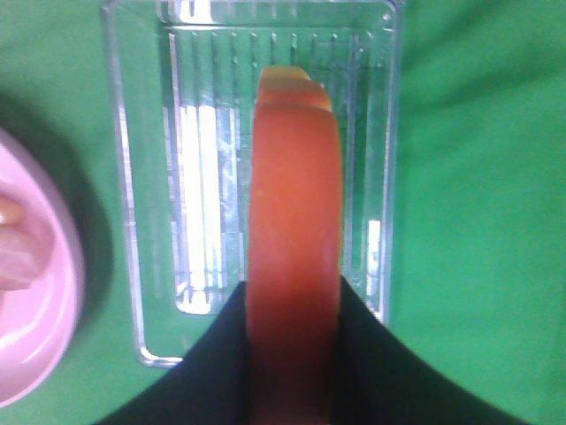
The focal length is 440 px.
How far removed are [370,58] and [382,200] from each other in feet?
0.27

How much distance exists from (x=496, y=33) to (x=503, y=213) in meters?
0.10

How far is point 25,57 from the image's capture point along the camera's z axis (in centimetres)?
25.9

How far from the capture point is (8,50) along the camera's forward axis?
0.26 m

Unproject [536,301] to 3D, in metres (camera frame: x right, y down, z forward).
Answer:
(0.153, 0.063, 0.270)

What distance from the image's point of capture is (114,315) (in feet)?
0.96

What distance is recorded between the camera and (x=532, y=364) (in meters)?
0.28

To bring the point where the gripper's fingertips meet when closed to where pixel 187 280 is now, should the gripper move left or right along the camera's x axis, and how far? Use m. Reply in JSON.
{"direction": "left", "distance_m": 0.061}

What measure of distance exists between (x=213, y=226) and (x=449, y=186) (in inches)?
5.65

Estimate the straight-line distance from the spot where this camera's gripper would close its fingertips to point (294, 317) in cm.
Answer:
4.6

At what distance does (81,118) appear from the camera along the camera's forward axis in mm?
265

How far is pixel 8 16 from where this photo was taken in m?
0.25

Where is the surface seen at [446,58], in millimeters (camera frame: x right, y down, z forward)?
(89, -75, 244)

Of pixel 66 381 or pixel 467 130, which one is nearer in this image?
pixel 467 130

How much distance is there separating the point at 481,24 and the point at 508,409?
0.24 metres

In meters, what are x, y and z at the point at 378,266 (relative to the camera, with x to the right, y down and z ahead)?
(0.058, 0.043, 0.271)

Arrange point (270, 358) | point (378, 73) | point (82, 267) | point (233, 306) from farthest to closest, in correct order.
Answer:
point (82, 267) > point (378, 73) > point (233, 306) > point (270, 358)

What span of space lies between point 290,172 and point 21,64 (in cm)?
25.1

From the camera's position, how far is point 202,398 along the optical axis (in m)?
0.07

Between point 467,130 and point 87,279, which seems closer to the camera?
point 467,130

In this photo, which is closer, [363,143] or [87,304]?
[363,143]

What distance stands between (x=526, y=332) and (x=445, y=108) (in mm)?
147

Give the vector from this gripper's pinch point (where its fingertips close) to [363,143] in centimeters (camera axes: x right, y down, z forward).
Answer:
(4.7, -6.2, 13.7)

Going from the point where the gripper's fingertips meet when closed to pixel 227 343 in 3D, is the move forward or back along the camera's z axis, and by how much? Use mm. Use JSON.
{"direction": "back", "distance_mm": 36}

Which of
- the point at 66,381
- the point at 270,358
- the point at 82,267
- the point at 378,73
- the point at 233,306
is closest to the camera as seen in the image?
the point at 270,358

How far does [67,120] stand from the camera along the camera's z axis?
0.27 m

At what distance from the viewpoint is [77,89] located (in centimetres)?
26.1
